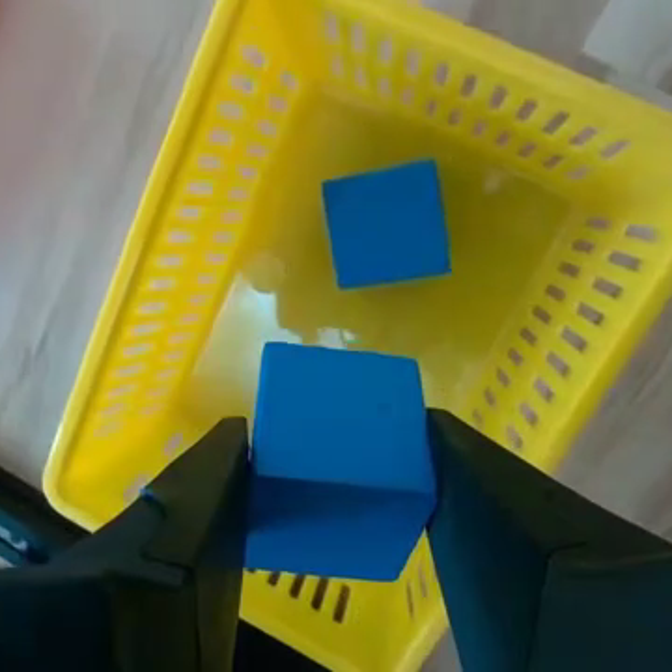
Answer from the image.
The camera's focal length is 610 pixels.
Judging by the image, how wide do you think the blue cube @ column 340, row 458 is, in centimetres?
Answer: 2.8 cm, roughly.
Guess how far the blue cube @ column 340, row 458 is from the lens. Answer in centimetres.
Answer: The depth is 9.2 cm.
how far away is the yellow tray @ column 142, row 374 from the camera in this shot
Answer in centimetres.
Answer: Close to 18.3 cm.
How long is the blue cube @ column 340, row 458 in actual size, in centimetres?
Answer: Around 3.9 cm, longest side.
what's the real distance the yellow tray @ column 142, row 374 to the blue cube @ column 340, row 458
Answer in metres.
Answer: I'd say 0.104 m.
